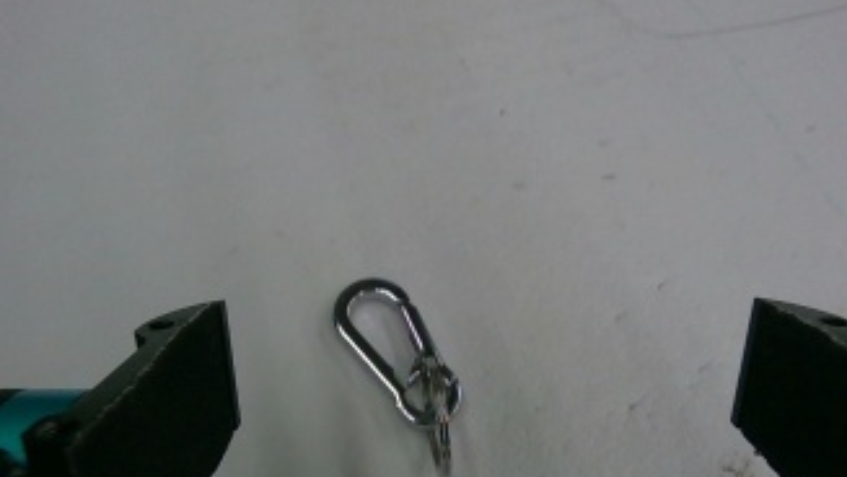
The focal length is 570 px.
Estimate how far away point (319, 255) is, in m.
0.17
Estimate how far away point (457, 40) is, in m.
0.21
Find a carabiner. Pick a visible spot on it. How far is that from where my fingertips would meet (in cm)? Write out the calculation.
Where the fingertips would meet: at (469, 335), depth ~ 11.2 cm
Carabiner: at (431, 374), depth ~ 15.0 cm
Forward = object depth - fingertip depth = 15.0 - 11.2 = 3.8 cm
Right of the fingertips ~ -0.7 cm
Down from the fingertips ~ 1.3 cm
Total distance = sqrt(forward**2 + right**2 + down**2) = sqrt(3.8**2 + (-0.7)**2 + 1.3**2) = 4.1 cm
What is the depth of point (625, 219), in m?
0.19
